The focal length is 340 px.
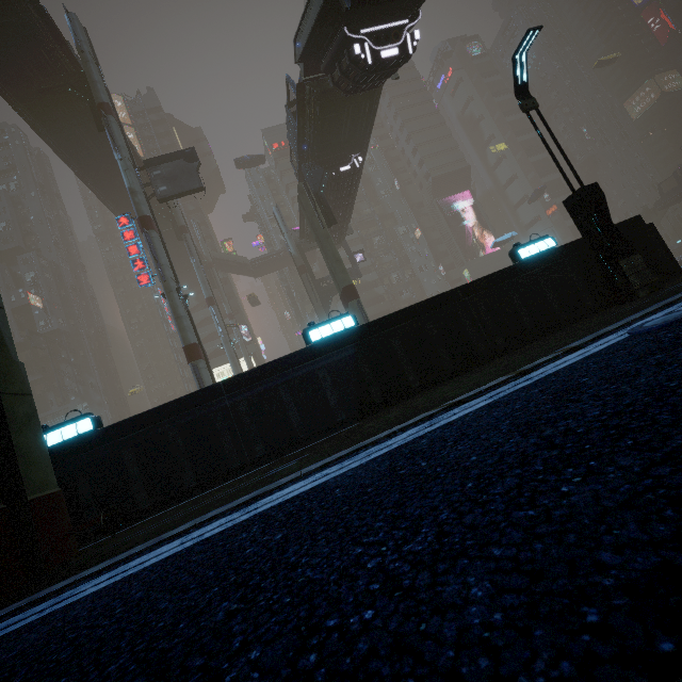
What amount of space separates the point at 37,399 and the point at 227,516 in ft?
248

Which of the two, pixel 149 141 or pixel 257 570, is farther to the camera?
pixel 149 141

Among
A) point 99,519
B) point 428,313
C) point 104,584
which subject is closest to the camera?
point 104,584

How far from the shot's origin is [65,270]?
6397 cm

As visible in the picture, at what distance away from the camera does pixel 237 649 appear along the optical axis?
1175 mm

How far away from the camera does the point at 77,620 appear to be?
2240 mm

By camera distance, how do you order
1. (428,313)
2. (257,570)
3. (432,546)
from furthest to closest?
(428,313) > (257,570) > (432,546)

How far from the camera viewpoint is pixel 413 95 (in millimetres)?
71688

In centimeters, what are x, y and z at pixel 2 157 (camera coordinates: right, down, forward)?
(-6511, -3538, 6562)

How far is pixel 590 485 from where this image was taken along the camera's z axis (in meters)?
1.24

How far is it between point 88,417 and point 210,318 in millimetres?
58223

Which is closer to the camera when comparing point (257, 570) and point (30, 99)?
point (257, 570)

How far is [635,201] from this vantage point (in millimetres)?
79625

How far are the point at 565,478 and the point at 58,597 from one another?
14.3 feet

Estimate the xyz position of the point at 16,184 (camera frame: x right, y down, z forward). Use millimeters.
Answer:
(-61733, -29701, 64875)

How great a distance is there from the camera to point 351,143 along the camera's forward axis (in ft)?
81.1

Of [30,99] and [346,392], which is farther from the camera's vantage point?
[30,99]

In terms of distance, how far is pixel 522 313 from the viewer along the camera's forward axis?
833 cm

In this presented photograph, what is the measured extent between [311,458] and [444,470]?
3291 millimetres

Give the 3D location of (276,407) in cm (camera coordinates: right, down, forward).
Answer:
(-137, 142, 726)

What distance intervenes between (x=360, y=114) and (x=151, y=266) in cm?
5190

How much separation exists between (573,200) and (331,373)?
24.3 ft

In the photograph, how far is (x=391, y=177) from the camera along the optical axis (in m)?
71.9
